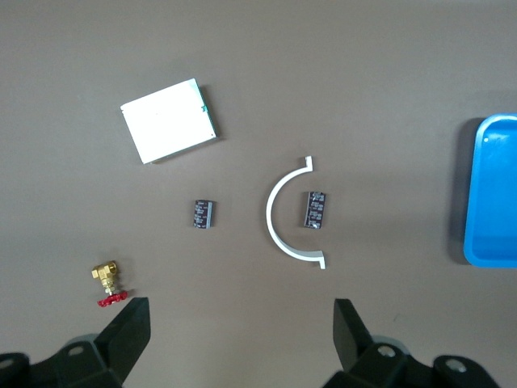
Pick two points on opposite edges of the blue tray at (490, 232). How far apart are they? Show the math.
True size ≈ 25.5 cm
Opposite edges: (490, 117), (490, 266)
Size in the image = 266 − 117 = 149 px
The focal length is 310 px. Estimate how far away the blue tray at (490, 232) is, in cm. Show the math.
Depth = focal length × true size / size in the image = 310 × 25.5 / 149 = 53.1 cm
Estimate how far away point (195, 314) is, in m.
0.592
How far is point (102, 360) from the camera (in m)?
0.110
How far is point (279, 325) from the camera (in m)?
0.594
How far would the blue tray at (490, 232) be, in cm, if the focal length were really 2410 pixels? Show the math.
Depth = focal length × true size / size in the image = 2410 × 25.5 / 149 = 412.4 cm
